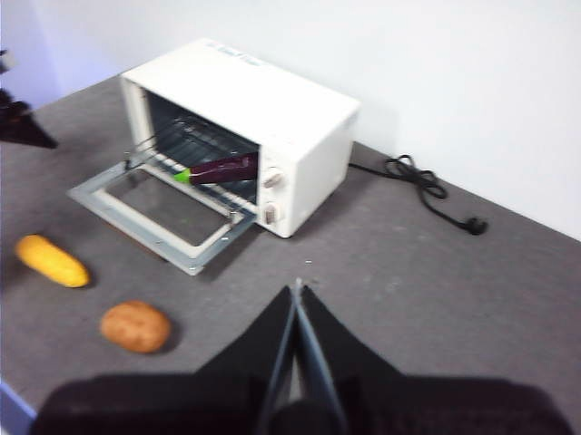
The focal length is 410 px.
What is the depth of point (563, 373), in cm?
61.9
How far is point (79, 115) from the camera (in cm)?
92.5
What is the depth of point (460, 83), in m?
0.77
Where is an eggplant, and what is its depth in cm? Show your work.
Position in the image: (222, 167)
Edge pixels: (214, 160), (219, 183)
Apparent size = √((219 − 214)² + (183 − 160)²) = 24 px
Actual size ≈ 3.9 cm
Distance from the camera = focal length × actual size ÷ apparent size = 410 × 3.9 ÷ 24 = 66.6 cm
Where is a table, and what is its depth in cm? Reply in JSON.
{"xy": [454, 290], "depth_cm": 70.6}
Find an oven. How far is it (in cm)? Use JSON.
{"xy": [273, 101], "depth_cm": 68.0}
